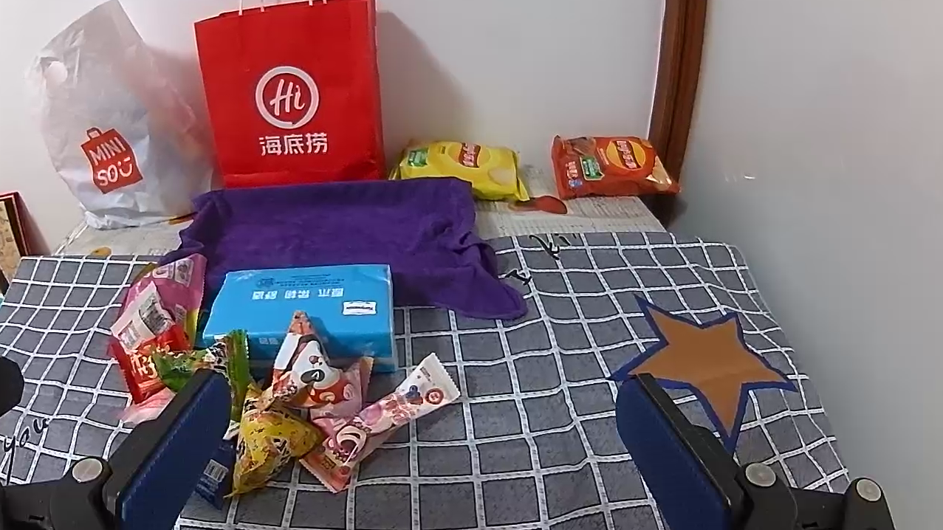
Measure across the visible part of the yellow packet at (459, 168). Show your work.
Real span ≈ 16.9 cm
Endpoints: (399, 161), (520, 177)
Span in pixels = sqrt((520 - 399)^2 + (177 - 161)^2) = 122 px
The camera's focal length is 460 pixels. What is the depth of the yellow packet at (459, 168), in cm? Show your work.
Depth = focal length * real span / span in pixels = 460 * 16.9 / 122 = 63.7 cm
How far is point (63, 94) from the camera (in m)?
0.432
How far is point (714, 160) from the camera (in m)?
0.586
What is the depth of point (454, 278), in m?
0.423
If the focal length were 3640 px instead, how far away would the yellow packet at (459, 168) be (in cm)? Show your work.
Depth = focal length * real span / span in pixels = 3640 * 16.9 / 122 = 504.2 cm
